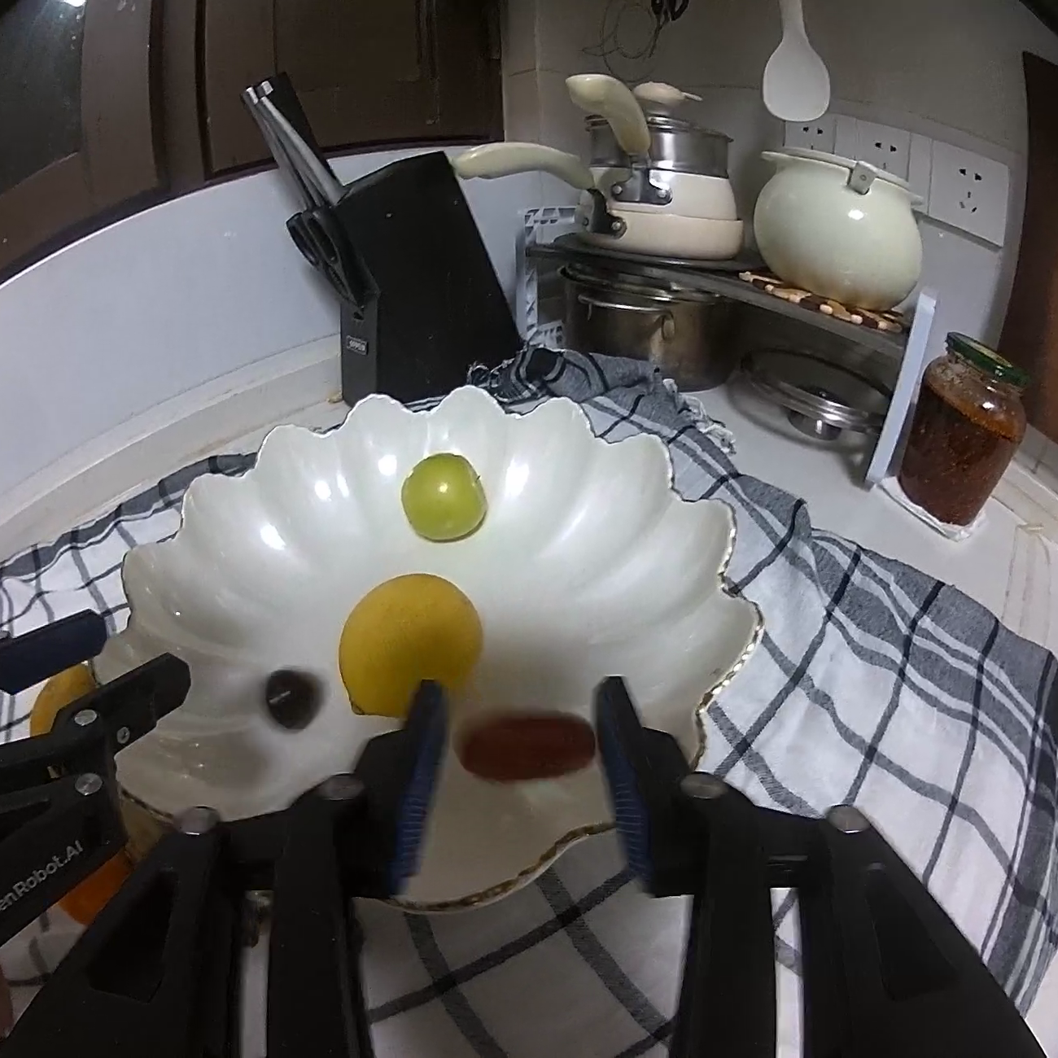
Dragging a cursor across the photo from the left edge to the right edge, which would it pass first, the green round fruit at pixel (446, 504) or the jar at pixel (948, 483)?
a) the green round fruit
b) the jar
a) the green round fruit

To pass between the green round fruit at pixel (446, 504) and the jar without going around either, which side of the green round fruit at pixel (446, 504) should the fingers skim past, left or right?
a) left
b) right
b) right

